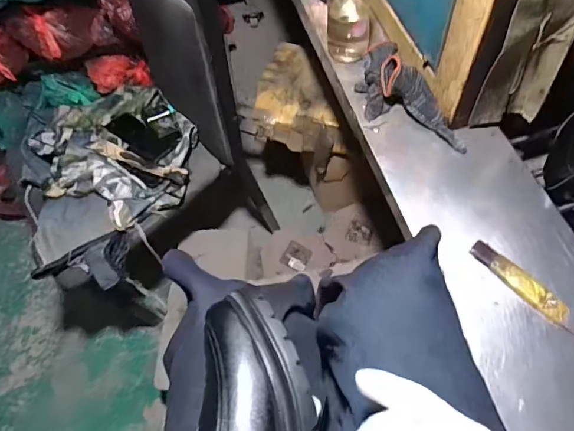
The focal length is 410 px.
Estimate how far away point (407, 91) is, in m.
0.630
